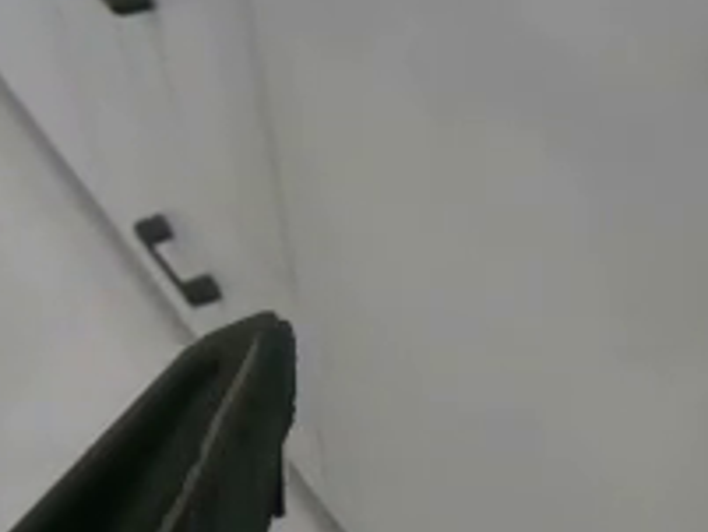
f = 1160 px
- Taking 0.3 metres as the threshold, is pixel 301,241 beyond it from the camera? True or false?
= True
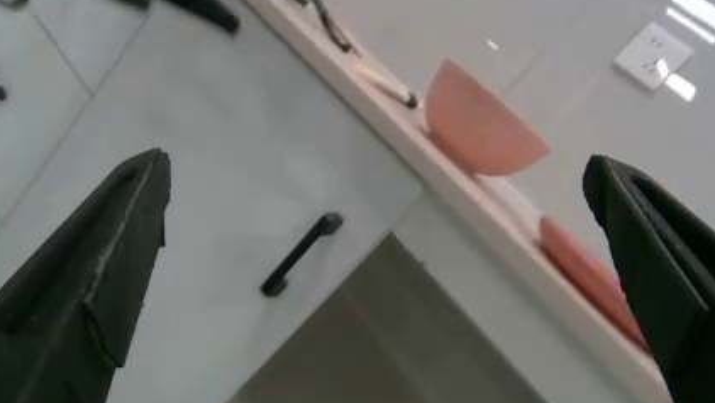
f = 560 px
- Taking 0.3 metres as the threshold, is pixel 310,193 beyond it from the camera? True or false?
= True
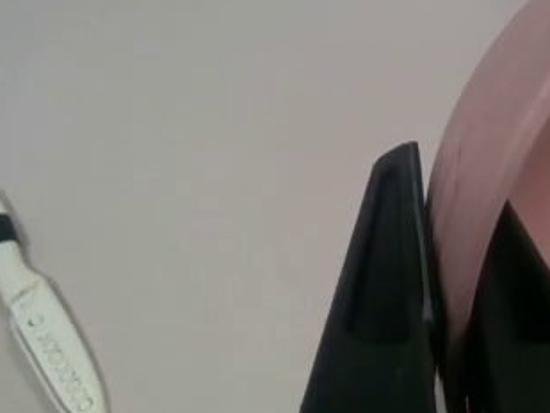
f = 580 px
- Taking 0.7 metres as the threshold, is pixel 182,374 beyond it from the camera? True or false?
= False
